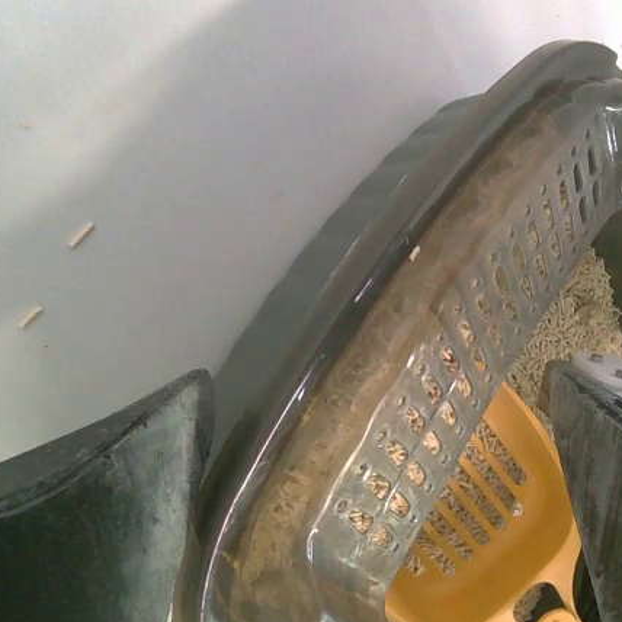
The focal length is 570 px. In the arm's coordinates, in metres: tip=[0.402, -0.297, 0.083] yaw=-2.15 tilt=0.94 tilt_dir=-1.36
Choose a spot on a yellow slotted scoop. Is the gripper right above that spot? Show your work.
Yellow slotted scoop: pixel (461, 609)
Where the gripper would land: (381, 384)
Error right in the picture ≈ 0.075 m
Error up in the picture ≈ -0.140 m
Picture right, in the arm's axes = (cos(yaw), sin(yaw)) = (cos(-2.15), sin(-2.15)) = (-0.547, -0.837)
Picture up, in the arm's axes = (-sin(yaw), cos(yaw)) = (0.837, -0.547)
Move = error right * picture right + error up * picture up = 0.075 * (-0.547, -0.837) + (-0.140) * (0.837, -0.547) = (-0.158, 0.014) m
New position = tip + move = (0.402, -0.297) + (-0.158, 0.014) = (0.244, -0.283) m
Distance to move = sqrt((-0.158)^2 + 0.014^2) = 0.159 m
Lined up (within 0.02 m)? 0.159 >= 0.02, so no
